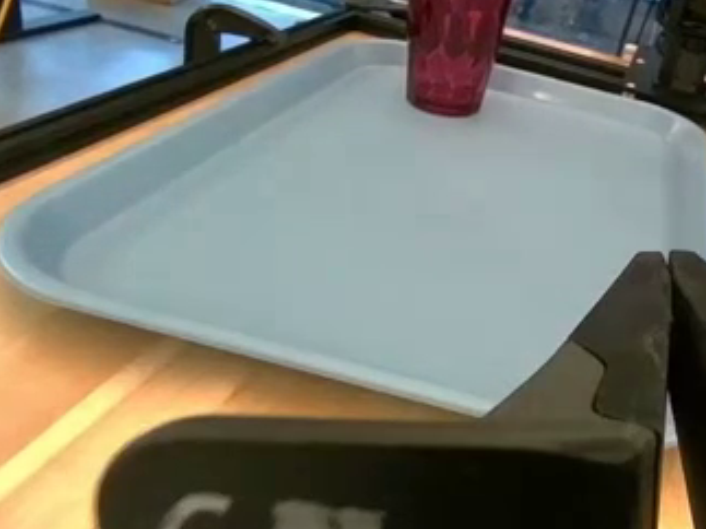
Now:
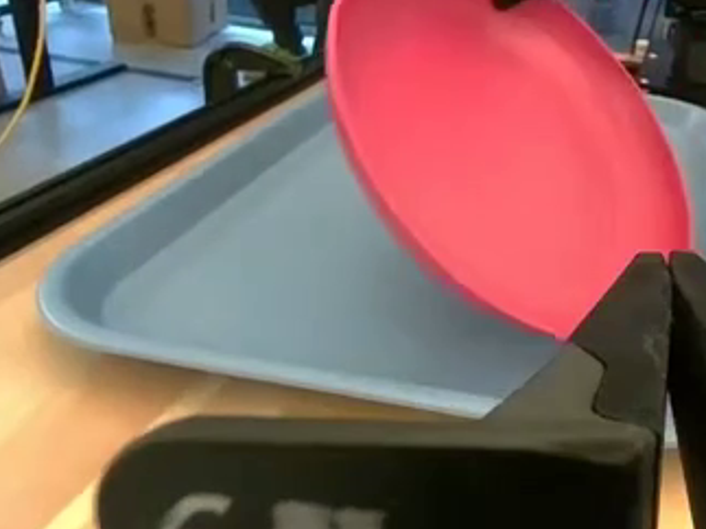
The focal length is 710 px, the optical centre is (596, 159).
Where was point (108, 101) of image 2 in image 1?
[77, 51]
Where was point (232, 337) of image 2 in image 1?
[193, 303]
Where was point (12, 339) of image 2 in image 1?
out of view
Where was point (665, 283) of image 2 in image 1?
on the gripper
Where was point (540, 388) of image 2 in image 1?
on the gripper
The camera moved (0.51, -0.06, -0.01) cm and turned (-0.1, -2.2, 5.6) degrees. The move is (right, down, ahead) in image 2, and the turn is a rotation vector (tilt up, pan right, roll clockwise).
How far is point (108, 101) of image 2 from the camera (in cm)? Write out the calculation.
Match in image 1: (77, 51)
Lens distortion: too large to triangulate
Estimated depth ≈ 262.7 cm
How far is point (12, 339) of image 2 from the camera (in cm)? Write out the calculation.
Match in image 1: out of view, so can't triangulate
Estimated depth ≈ 32.4 cm
